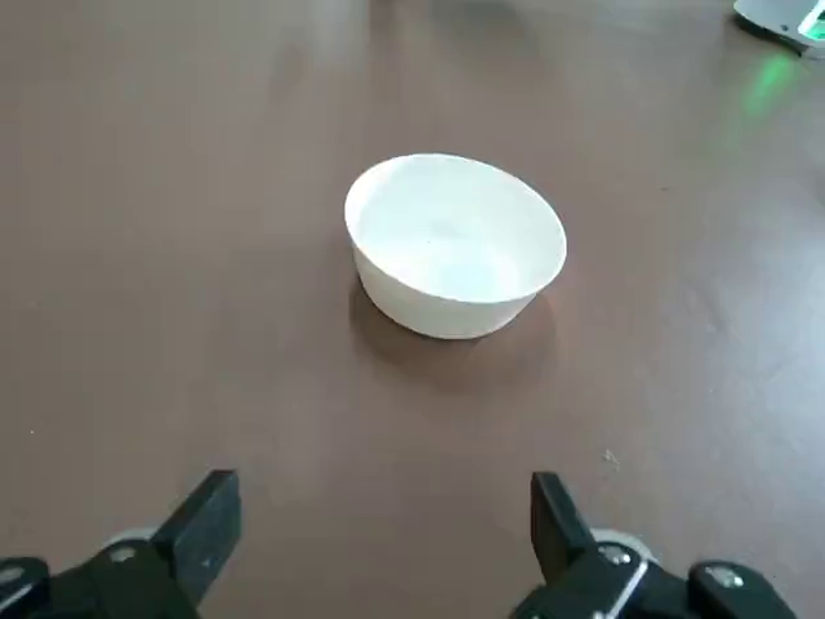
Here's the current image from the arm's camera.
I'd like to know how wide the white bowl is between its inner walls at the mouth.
11.4 cm.
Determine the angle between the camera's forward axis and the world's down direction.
41 degrees.
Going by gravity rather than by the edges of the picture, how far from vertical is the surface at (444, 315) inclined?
12 degrees.
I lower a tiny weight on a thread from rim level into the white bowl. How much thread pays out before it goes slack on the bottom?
4.2 cm.
